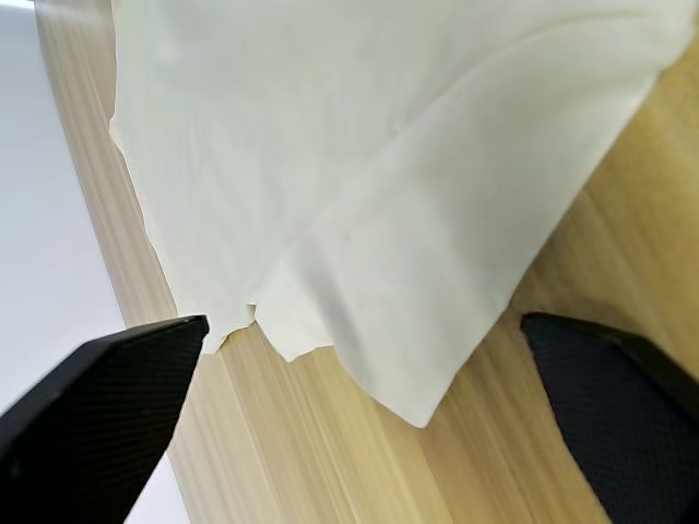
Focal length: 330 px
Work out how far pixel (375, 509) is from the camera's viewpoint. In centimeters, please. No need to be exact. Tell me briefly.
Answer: From the lens, pixel (375, 509) is about 16 centimeters away.
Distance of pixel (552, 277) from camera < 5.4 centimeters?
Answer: No.
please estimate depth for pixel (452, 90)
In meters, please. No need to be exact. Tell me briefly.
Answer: In this image, the depth of pixel (452, 90) is roughly 0.10 meters.
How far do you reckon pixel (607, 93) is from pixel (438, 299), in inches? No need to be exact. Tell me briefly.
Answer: distance from pixel (607, 93) to pixel (438, 299) is roughly 3 inches
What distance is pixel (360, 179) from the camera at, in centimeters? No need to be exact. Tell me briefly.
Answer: In this image, the depth of pixel (360, 179) is roughly 13 centimeters.
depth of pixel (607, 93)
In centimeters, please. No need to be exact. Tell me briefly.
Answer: The distance from the camera to pixel (607, 93) is 8 centimeters.
